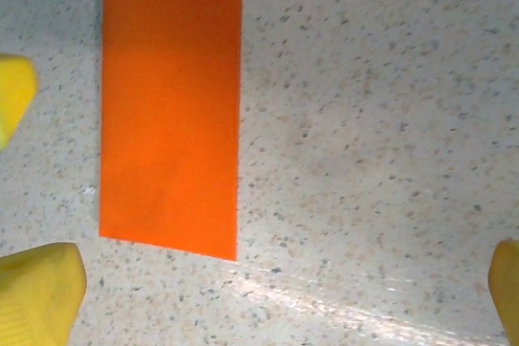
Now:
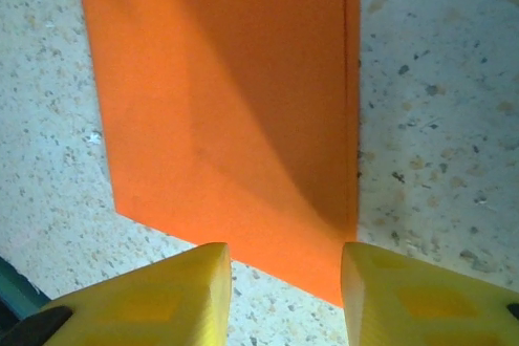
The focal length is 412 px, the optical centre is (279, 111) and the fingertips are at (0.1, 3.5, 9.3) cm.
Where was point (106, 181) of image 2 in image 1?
[91, 218]
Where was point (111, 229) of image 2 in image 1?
[89, 252]
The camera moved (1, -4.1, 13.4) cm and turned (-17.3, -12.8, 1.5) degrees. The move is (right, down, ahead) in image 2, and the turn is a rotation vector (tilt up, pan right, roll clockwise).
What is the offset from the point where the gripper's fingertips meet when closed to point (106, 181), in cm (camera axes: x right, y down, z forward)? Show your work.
In image 1: (91, 218)
Lens distortion: small
Without the rotation = (91, 218) rotated by (17.3, 12.8, -1.5) degrees = (199, 91)
Shift in x = 199 - 106 = 93 px
Pixels from centre = 199 - 279 = -80 px
Depth = (focal length · move right - pixels from centre · move ahead) / shift = (412 · 1 - (-80) · 13.4) / 93 = (412 - (-1072)) / 93 = 1484 / 93 = 16.0 cm
Right of the camera = (x - centre x) · depth / focal length = (106 - 279) · 16.0 / 412 = -6.7 cm
Down from the camera = (y - centre y) · depth / focal length = (181 - 111) · 16.0 / 412 = 2.7 cm
From the fingertips = (right, down, depth) - fingertips = (-6.7, 2.7, 16.0) - (0.1, 3.5, 9.3) = (-6.8, -0.8, 6.7) cm
Is that point where the fingertips would close? no
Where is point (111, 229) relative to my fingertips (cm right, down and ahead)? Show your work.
In image 1: (89, 252)
Lens distortion: small
Without the rotation = (89, 252) rotated by (17.3, 12.8, -1.5) degrees = (201, 120)
Shift in y = 120 - 229 = -109 px
Pixels from centre = 120 - 111 = 9 px
Depth = (focal length · move down - pixels from centre · move ahead) / shift = (412 · (-4.1) - 9 · 13.4) / (-109) = (-1689.2 - 120.6) / (-109) = -1809.8 / (-109) = 16.6 cm
Right of the camera = (x - centre x) · depth / focal length = (111 - 279) · 16.6 / 412 = -6.8 cm
Down from the camera = (y - centre y) · depth / focal length = (229 - 111) · 16.6 / 412 = 4.8 cm
From the fingertips = (right, down, depth) - fingertips = (-6.8, 4.8, 16.6) - (0.1, 3.5, 9.3) = (-6.9, 1.3, 7.3) cm
Is that point where the fingertips would close? no
